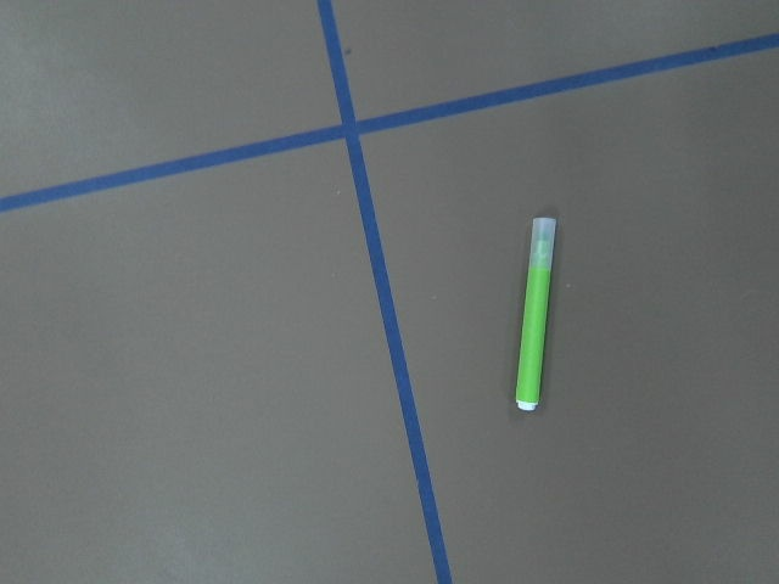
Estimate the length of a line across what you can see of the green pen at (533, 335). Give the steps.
Real size ≈ 13.5 cm
Edge pixels: (526, 410), (544, 218)
Size in pixels = √((544 - 526)² + (410 - 218)²) = 193 px
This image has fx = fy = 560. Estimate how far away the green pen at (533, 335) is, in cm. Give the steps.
Distance = focal length × real size / size in pixels = 560 × 13.5 / 193 = 39.2 cm
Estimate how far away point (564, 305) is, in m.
0.41
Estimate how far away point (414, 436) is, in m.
0.41
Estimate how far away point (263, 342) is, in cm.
40.7
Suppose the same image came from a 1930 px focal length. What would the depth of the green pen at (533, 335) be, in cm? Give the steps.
Distance = focal length × real size / size in pixels = 1930 × 13.5 / 193 = 135.0 cm
